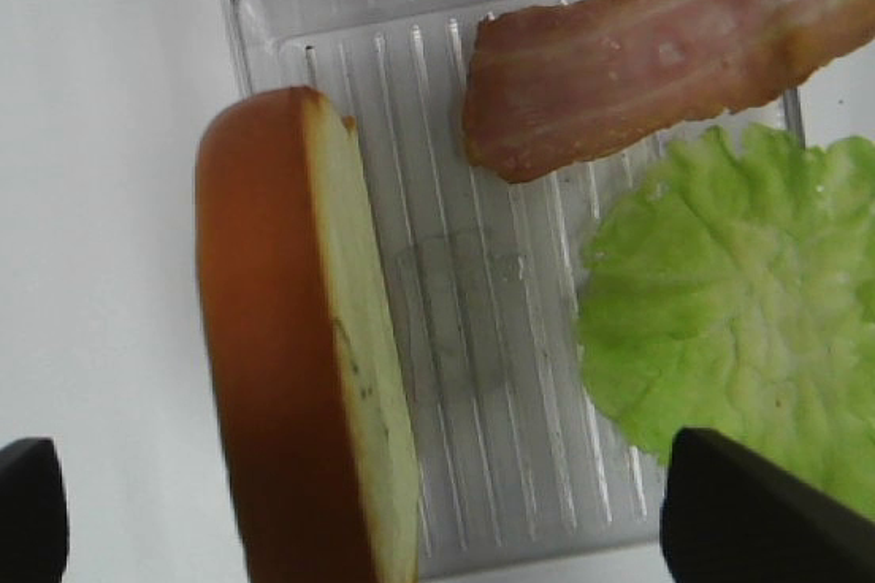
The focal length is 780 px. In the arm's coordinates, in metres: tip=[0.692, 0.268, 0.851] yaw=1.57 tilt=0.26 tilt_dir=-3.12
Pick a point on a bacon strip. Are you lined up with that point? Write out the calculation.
Bacon strip: at (736, 18)
Spot straight below the gripper: (364, 489)
Error right in the image ≈ 0.093 m
Error up in the image ≈ 0.092 m
Image right, in the arm's axes = (cos(yaw), sin(yaw)) = (cos(1.57), sin(1.57)) = (0.001, 1.000)
Image up, in the arm's axes = (-sin(yaw), cos(yaw)) = (-1.000, 0.001)
Move = error right × image right + error up × image up = 0.093 × (0.001, 1.000) + 0.092 × (-1.000, 0.001) = (-0.092, 0.093) m
Goal = tip + move = (0.692, 0.268) + (-0.092, 0.093) = (0.600, 0.361) m
Length of the move = √((-0.092)² + 0.093²) = 0.131 m
Lined up (within 0.02 m)? 0.131 ≥ 0.02, so no
